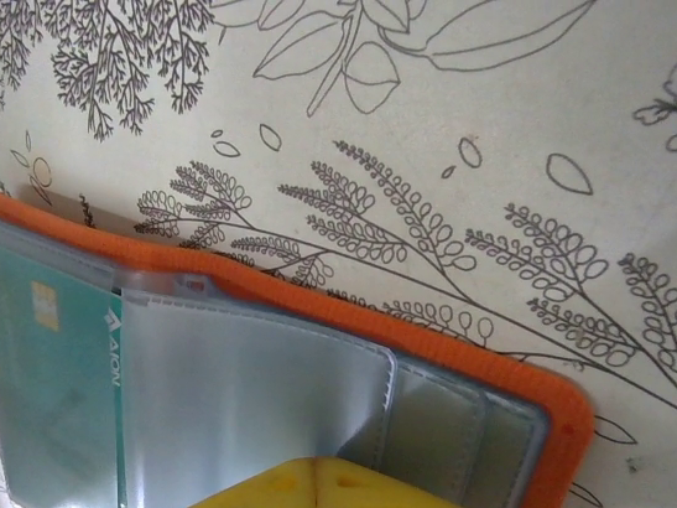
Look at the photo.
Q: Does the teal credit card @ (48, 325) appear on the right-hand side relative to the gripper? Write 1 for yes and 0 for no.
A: 0
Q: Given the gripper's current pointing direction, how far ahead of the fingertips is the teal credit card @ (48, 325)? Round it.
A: ~3 cm.
